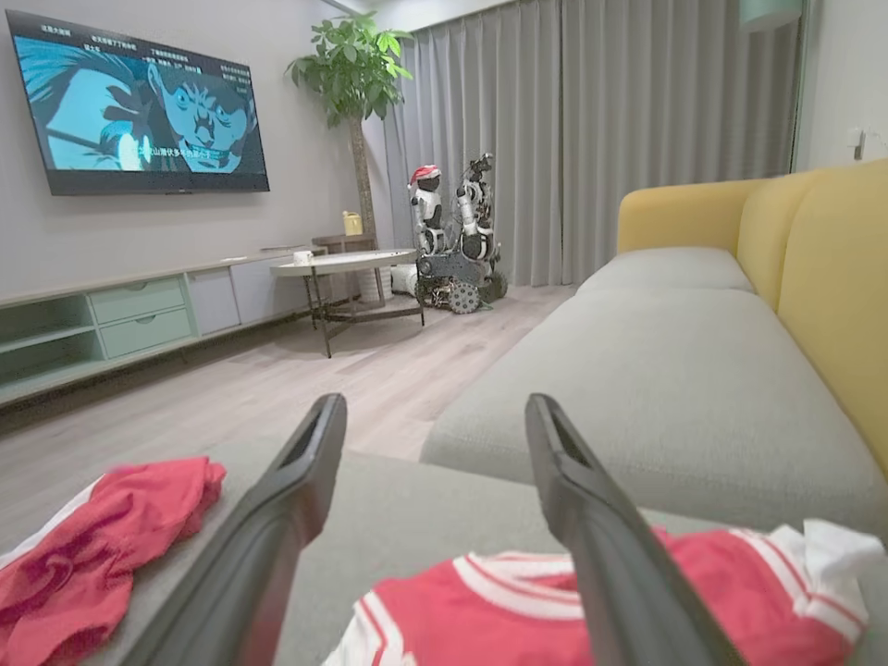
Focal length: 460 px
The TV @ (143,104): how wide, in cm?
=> 72.6 cm
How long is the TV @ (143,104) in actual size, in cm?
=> 116.4 cm
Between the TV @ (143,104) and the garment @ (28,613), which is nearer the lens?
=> the garment
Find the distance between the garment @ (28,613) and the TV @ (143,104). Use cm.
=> 260.6 cm
